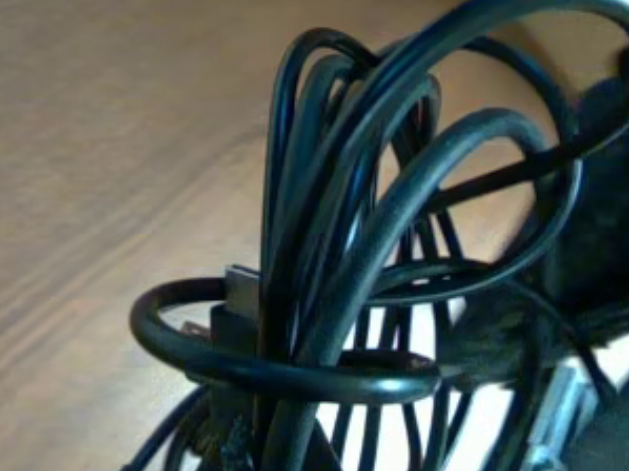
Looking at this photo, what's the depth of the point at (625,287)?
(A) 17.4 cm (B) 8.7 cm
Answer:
(A)
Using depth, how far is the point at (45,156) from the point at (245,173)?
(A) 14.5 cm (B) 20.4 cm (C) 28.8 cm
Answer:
(A)
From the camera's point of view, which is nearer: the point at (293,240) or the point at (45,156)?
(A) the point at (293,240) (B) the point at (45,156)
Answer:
(A)
